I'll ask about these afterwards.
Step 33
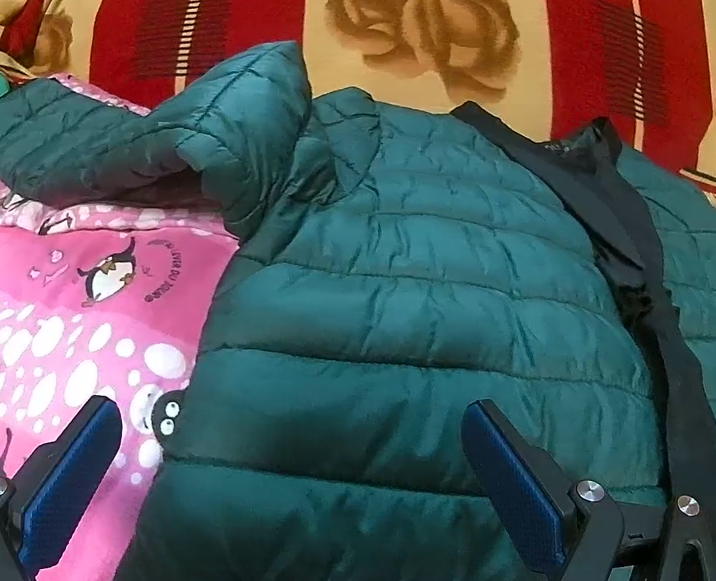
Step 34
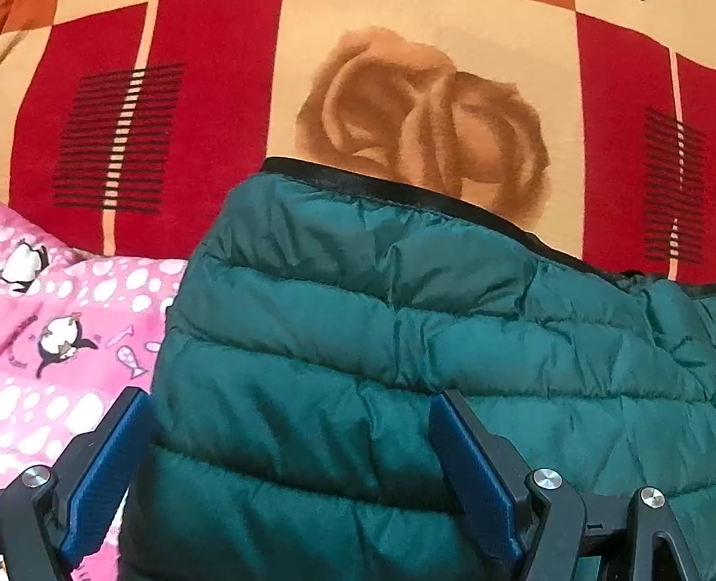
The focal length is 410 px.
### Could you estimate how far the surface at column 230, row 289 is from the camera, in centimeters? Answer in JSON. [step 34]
{"estimate_cm": 15.3}

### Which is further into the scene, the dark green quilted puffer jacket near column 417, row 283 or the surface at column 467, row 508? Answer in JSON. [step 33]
{"estimate": "dark green quilted puffer jacket near column 417, row 283"}

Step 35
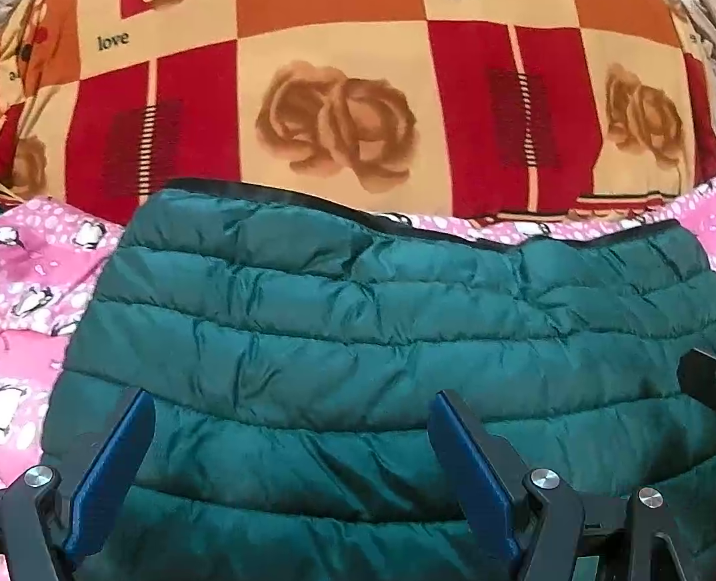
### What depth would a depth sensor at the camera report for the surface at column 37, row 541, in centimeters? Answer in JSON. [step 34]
{"estimate_cm": 4.6}

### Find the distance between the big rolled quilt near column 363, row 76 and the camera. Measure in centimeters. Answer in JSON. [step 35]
{"estimate_cm": 49.7}

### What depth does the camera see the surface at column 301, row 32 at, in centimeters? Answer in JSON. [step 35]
{"estimate_cm": 48.2}

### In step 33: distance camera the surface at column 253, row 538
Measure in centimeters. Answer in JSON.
{"estimate_cm": 11.0}

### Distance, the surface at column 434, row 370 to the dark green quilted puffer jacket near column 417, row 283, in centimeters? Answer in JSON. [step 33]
{"estimate_cm": 4.5}

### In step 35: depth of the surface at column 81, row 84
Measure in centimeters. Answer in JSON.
{"estimate_cm": 48.2}

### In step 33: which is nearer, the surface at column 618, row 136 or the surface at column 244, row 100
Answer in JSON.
{"estimate": "surface at column 244, row 100"}

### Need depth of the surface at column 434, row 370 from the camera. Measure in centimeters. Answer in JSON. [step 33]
{"estimate_cm": 16.1}

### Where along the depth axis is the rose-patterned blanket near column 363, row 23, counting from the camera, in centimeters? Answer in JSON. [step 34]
{"estimate_cm": 28.9}

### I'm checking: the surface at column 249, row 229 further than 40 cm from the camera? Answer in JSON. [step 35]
{"estimate": false}

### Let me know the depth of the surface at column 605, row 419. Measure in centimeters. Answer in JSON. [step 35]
{"estimate_cm": 15.2}

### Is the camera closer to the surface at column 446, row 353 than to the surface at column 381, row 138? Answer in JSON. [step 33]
{"estimate": true}

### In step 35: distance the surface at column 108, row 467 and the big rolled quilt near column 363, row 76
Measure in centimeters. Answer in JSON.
{"estimate_cm": 53.6}

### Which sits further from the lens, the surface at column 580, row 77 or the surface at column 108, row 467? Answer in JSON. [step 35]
{"estimate": "surface at column 580, row 77"}

